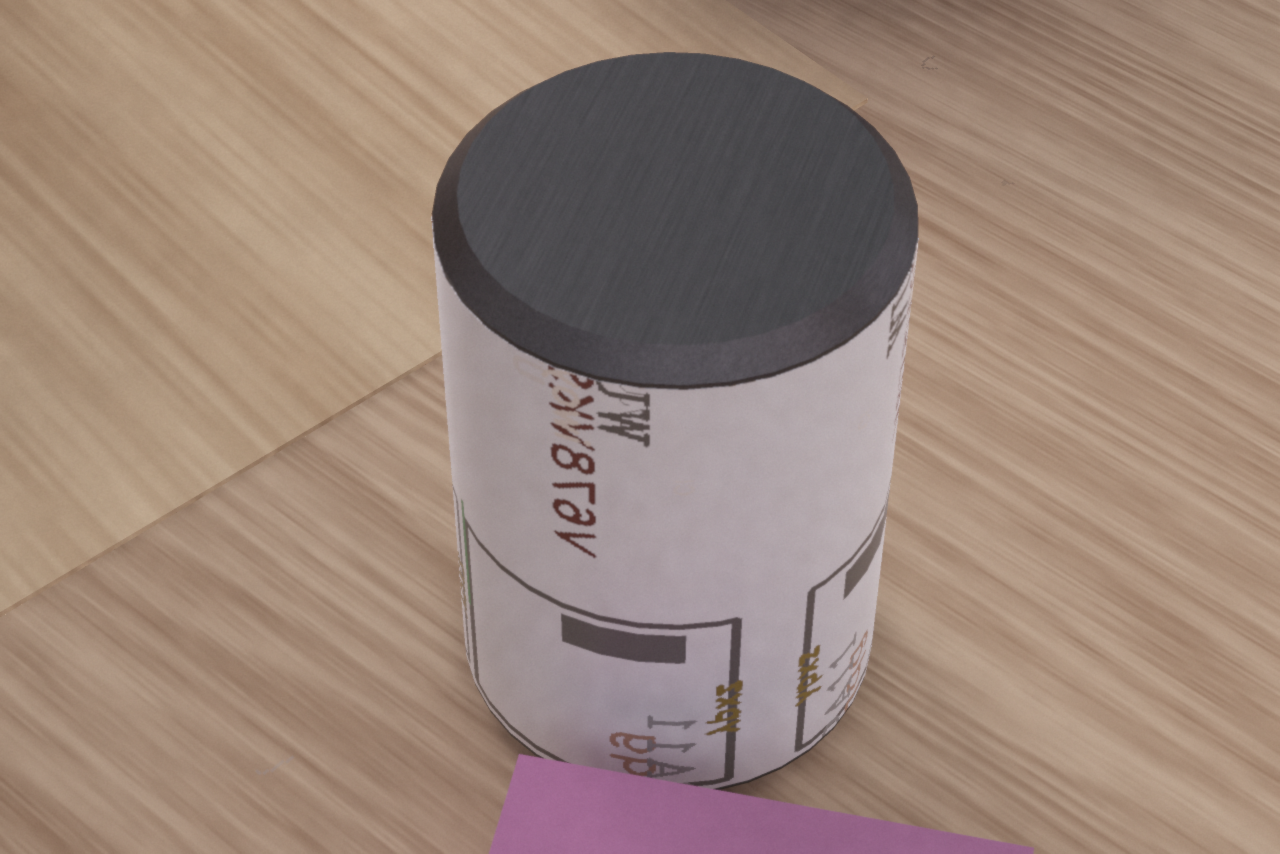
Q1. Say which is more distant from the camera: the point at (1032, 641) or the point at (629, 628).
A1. point at (1032, 641)

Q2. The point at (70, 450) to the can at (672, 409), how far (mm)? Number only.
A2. 173

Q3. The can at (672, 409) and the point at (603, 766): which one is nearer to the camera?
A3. can at (672, 409)

